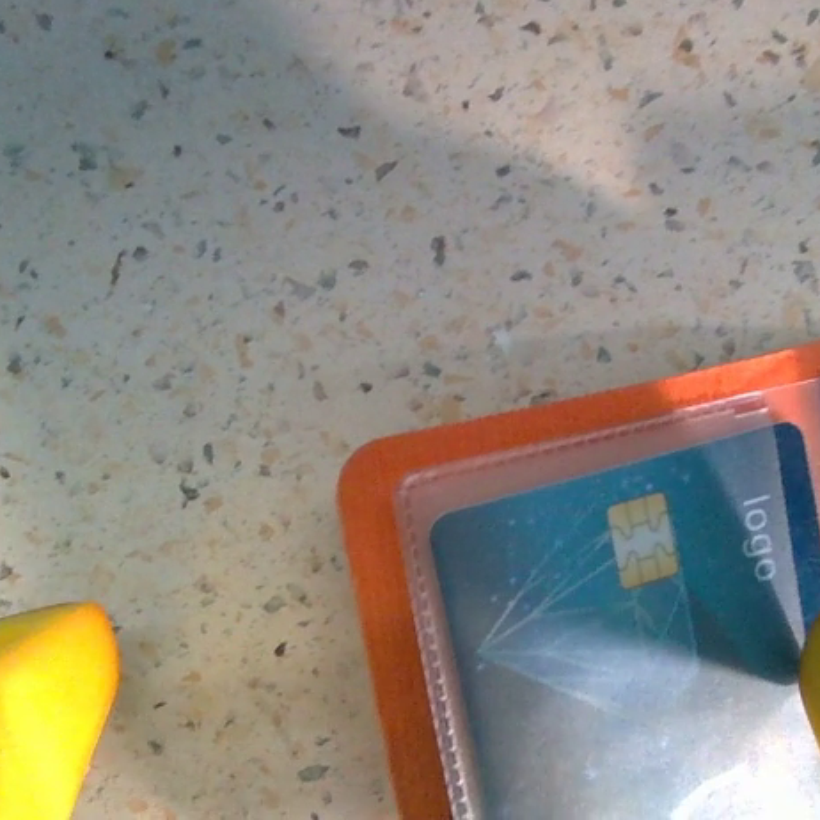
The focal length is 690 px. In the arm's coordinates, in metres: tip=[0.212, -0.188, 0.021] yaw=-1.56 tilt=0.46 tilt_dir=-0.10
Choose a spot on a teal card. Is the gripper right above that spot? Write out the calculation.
Teal card: at (641, 570)
Going straight down, the gripper lands at: (454, 646)
Gap right in the picture: about 0.025 m
Gap up in the picture: about 0.012 m
Picture right, in the arm's axes = (cos(yaw), sin(yaw)) = (cos(-1.56), sin(-1.56)) = (0.011, -1.000)
Picture up, in the arm's axes = (-sin(yaw), cos(yaw)) = (1.000, 0.011)
Move = gap right * picture right + gap up * picture up = 0.025 * (0.011, -1.000) + 0.012 * (1.000, 0.011) = (0.012, -0.025) m
Target = tip + move = (0.212, -0.188) + (0.012, -0.025) = (0.224, -0.213) m
Distance to move = sqrt(0.012^2 + (-0.025)^2) = 0.028 m
Lined up (within 0.02 m)? 0.028 >= 0.02, so no
